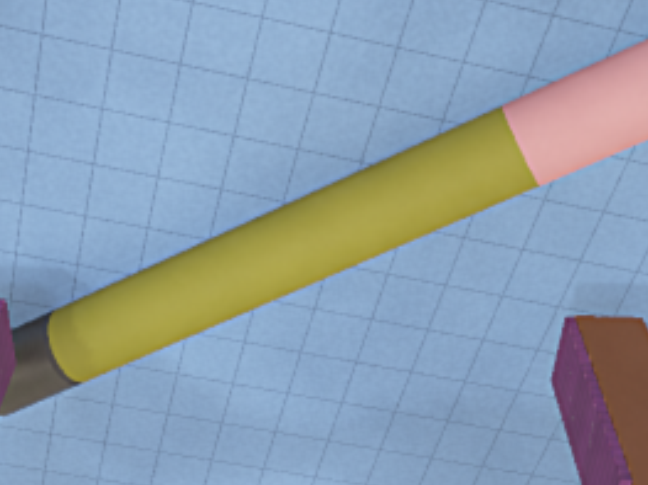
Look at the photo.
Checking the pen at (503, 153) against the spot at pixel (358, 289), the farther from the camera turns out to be the spot at pixel (358, 289).
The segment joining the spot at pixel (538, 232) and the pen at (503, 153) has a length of 1 in.
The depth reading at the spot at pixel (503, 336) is 6 in.
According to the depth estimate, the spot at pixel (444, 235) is 5 in from the camera.
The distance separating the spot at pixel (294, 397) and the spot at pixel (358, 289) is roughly 1 in.
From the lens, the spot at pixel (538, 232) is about 5 in away.
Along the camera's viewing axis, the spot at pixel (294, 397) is 6 in out.
